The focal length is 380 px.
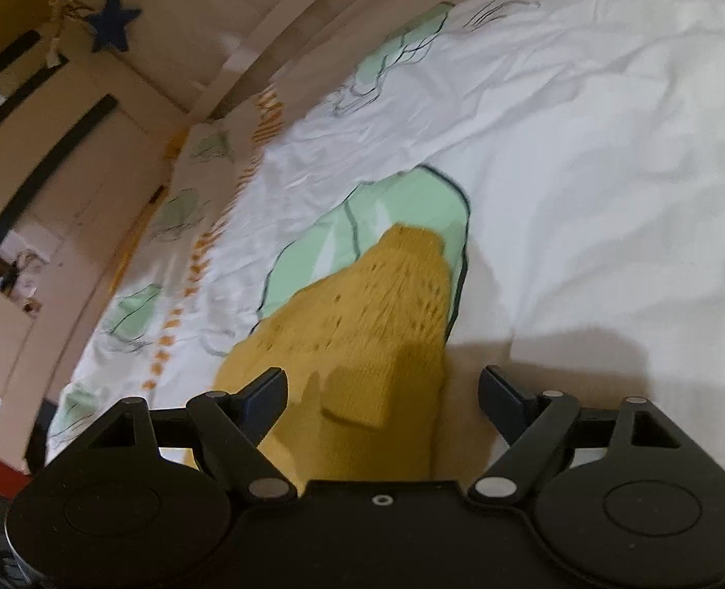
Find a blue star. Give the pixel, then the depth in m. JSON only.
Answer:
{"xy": [111, 25], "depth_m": 0.780}

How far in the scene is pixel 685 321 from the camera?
8.4 centimetres

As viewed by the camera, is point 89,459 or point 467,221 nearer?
point 89,459

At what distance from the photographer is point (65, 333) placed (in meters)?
0.76

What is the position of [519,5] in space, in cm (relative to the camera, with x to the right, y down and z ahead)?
(15.4, -29.2, 28.2)

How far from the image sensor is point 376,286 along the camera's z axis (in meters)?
0.16

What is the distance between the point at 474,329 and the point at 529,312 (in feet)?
0.08

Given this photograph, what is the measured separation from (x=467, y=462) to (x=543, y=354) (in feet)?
0.14

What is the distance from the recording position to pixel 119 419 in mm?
75

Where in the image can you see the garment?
(380, 320)

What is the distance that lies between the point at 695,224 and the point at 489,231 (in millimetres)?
91

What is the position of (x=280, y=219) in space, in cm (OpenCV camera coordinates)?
(-8.9, -8.0, 40.5)

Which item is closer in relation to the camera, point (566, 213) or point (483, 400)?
point (483, 400)

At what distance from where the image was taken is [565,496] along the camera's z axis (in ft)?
0.16

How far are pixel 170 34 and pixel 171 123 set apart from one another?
30.5 centimetres

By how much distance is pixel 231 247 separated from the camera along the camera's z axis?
508mm

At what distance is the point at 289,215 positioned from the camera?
0.39 m

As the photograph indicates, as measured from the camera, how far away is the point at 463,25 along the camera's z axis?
0.35 meters

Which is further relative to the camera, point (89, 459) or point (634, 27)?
point (634, 27)
